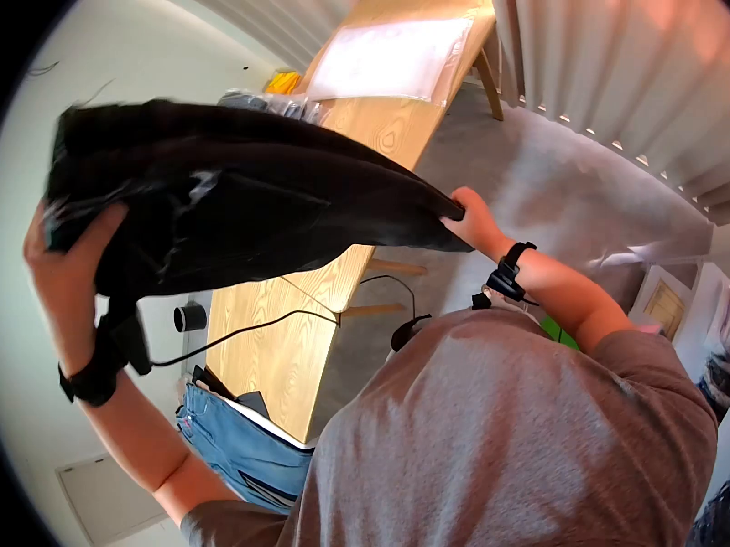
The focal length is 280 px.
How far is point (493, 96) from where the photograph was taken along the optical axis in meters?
1.019

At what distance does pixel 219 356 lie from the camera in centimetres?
101.7

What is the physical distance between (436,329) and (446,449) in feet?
0.665

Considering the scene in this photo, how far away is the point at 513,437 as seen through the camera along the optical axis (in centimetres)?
14.0

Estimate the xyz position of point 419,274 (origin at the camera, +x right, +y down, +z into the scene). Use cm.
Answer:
(27.4, 0.3, 140.2)

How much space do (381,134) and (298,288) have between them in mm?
489

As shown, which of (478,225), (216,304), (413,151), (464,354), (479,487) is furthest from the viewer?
(216,304)

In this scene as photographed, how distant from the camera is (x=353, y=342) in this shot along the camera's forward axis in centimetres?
152.7

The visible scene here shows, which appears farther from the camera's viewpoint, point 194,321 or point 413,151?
point 194,321

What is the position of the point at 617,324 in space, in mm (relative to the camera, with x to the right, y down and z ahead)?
(309, 61, 238)

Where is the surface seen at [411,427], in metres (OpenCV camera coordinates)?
(0.033, 0.118, 0.189)

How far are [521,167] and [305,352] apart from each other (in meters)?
1.251

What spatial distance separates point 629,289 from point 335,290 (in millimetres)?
1188

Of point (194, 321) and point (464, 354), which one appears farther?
point (194, 321)

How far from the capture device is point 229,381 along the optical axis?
0.981 m

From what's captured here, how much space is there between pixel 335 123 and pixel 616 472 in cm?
88.8

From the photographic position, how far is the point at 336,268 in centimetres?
73.6

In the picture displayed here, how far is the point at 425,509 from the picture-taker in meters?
0.125

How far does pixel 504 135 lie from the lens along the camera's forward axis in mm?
1155

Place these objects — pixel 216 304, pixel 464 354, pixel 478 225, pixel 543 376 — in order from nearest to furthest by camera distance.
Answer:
pixel 543 376 → pixel 464 354 → pixel 478 225 → pixel 216 304

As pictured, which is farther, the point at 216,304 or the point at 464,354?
the point at 216,304

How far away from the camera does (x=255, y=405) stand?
910 millimetres

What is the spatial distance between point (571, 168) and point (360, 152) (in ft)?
4.534
